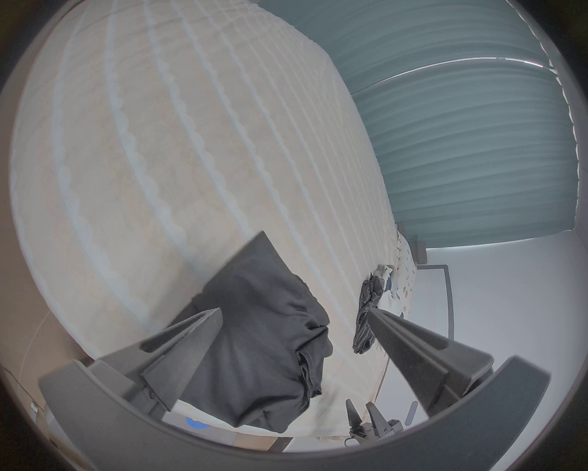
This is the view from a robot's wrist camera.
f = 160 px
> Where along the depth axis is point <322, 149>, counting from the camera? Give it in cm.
38.4
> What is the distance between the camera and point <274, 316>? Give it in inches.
7.8
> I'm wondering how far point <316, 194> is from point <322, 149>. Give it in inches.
5.9
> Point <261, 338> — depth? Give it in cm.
17.9
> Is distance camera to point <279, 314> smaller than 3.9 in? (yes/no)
No
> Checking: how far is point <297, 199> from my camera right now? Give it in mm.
287
